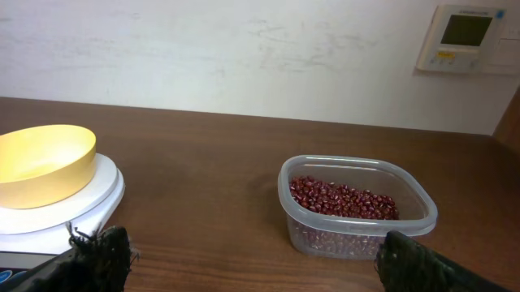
Would the pale-yellow bowl at [43, 165] need to travel left to come in line with the gripper, which stays still? Reply YES or NO. NO
In this image, should the gripper shift left or right to narrow the gap between itself and the white scale at [106, 191]? left
Say the robot moves its gripper 320 millimeters forward in the direction it's pointing. Would the fingertips end up short of where they'd be level with the pale-yellow bowl at [43, 165]? Reply YES or NO. NO
Does moving the gripper forward 240 millimeters result in the fingertips stopping short of the white scale at [106, 191]? Reply YES or NO. NO
